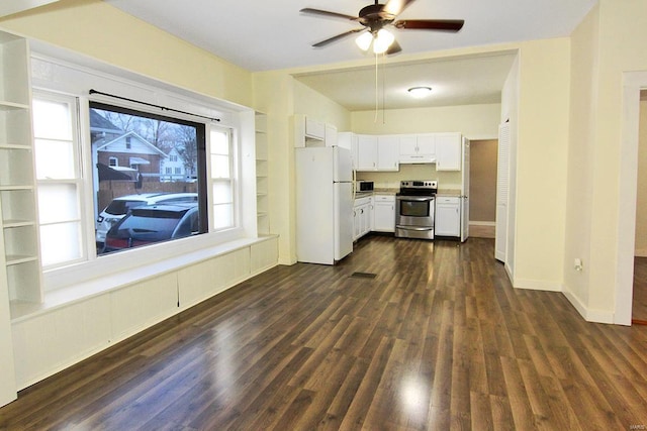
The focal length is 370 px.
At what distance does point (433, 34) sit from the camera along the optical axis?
405 cm

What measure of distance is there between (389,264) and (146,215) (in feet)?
11.1

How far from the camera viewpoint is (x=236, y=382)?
7.98ft

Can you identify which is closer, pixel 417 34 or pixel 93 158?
pixel 93 158

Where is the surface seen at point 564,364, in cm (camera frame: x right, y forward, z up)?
(168, 261, -104)

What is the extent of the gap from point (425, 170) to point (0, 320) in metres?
7.51

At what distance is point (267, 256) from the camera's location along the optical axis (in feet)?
17.5

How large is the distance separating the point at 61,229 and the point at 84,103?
1.07 m

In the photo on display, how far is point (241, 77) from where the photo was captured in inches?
207

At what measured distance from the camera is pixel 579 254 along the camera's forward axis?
3.69 metres

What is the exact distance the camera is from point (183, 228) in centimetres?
441

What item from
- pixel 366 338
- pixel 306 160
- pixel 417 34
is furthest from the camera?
pixel 306 160

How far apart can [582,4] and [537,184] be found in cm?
181

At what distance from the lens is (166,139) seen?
13.5 ft

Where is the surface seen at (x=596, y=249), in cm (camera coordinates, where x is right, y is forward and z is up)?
(244, 334, -31)

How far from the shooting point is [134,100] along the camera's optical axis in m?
3.56

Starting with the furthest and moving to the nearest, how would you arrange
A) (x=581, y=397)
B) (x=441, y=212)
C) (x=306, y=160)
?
(x=441, y=212) → (x=306, y=160) → (x=581, y=397)

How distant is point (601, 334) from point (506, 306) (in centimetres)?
83

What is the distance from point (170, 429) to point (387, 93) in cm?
618

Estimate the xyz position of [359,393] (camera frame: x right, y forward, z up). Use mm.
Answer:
(220, 2295, -1090)

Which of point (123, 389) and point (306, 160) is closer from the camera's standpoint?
point (123, 389)

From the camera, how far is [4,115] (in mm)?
2516

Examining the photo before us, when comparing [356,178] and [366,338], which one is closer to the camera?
[366,338]
